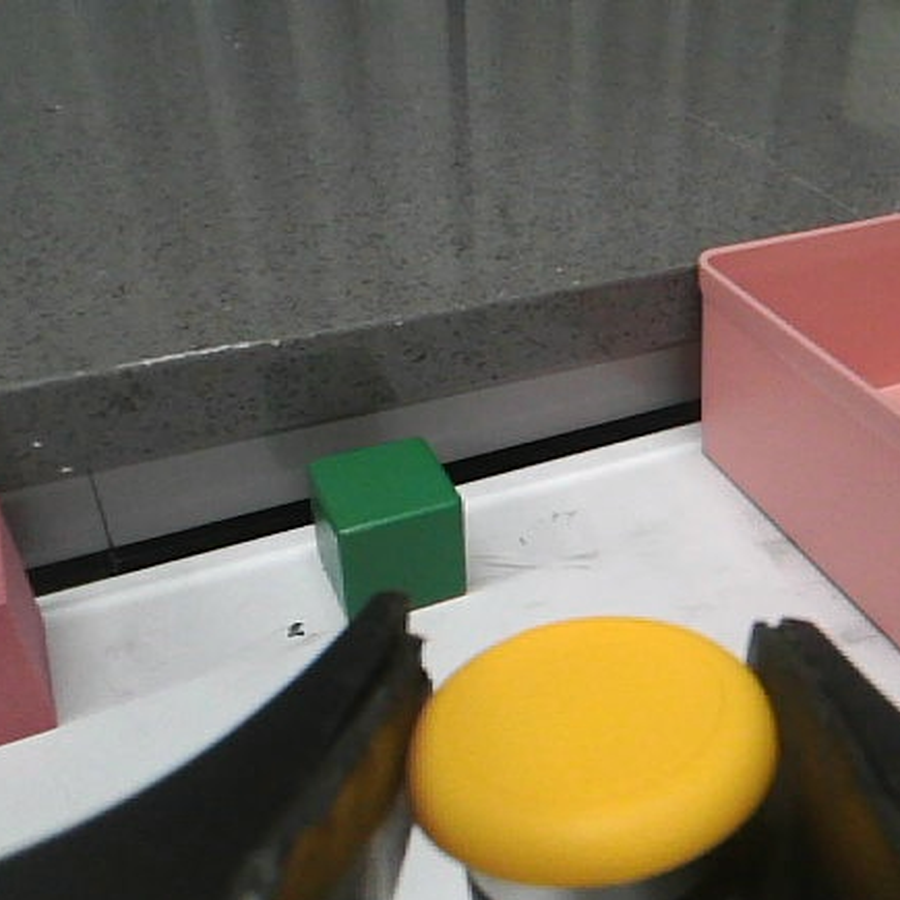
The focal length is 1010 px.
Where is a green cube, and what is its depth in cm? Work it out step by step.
Pixel: (387, 512)
Edge pixels: (316, 538), (461, 515)
Size in the image = sqrt((461 - 316)^2 + (538 - 515)^2) = 147 px
True size: about 5.9 cm
Distance from the camera = focal length * true size / size in the image = 1010 * 5.9 / 147 = 40.5 cm
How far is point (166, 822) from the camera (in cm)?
7.2
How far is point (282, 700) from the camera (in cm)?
9.1
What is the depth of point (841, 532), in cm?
40.9
